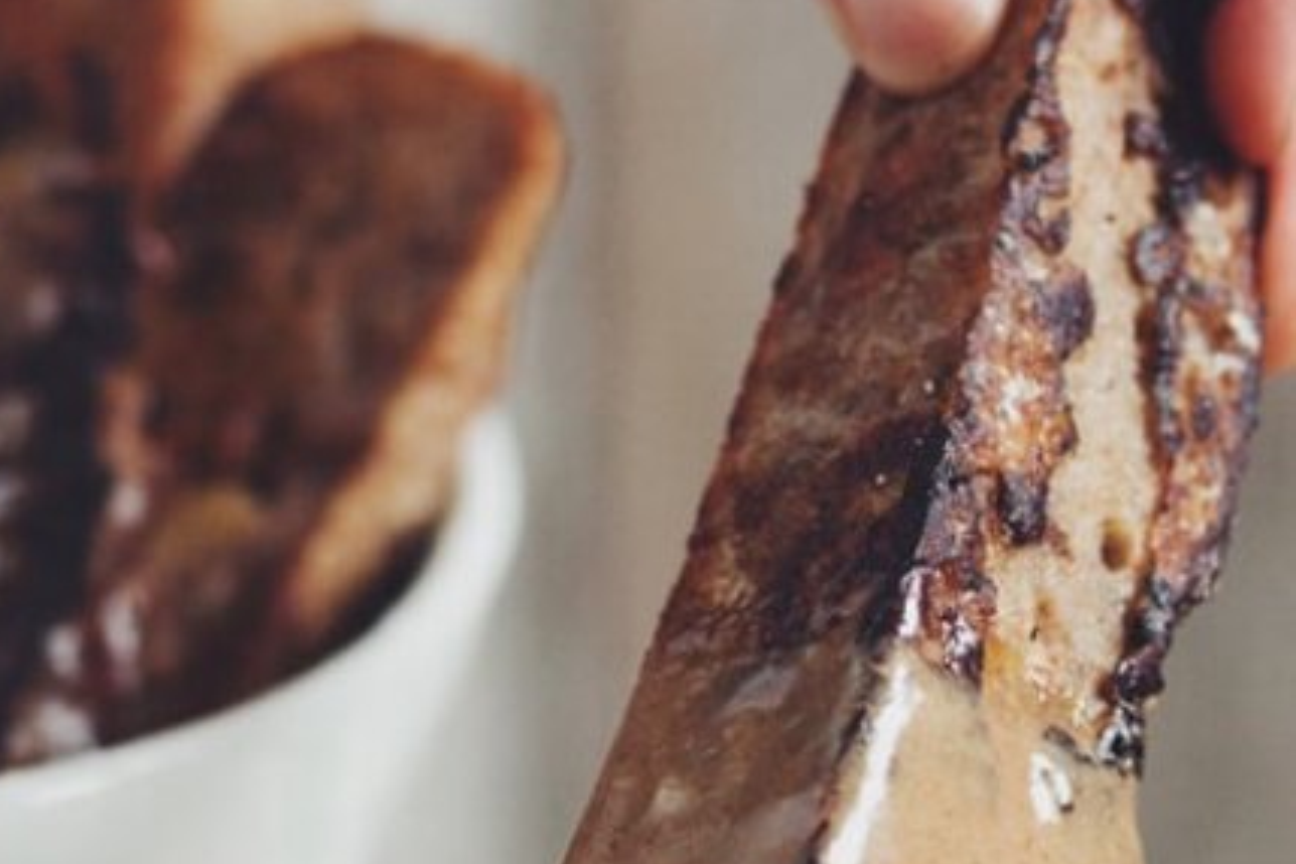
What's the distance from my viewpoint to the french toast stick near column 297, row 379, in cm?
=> about 35.3cm
